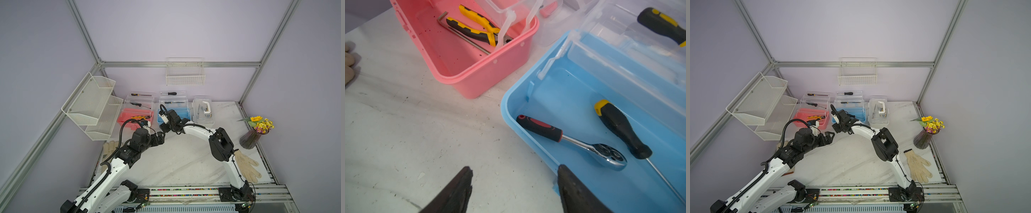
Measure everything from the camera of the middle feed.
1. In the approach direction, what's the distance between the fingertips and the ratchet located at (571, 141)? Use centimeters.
7.1 centimeters
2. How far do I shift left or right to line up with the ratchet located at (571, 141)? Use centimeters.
right by 8.4 centimeters
